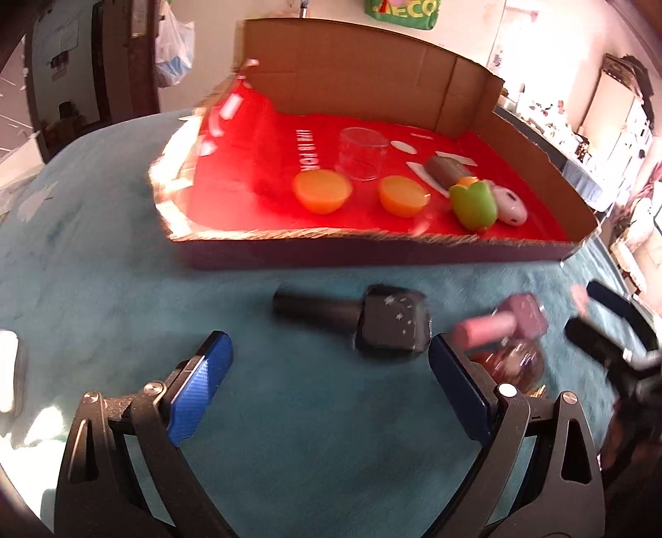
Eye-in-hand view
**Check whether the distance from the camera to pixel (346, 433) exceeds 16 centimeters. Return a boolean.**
false

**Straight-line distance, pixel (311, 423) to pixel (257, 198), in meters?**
Best guess: 0.135 meters.

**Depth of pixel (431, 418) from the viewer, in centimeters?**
It's about 10.0 centimeters away.

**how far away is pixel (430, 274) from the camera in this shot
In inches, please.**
6.1 inches or so.

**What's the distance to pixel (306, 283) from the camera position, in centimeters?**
13.8 centimeters, roughly.

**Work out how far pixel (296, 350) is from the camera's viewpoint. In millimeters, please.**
Around 114 millimeters.

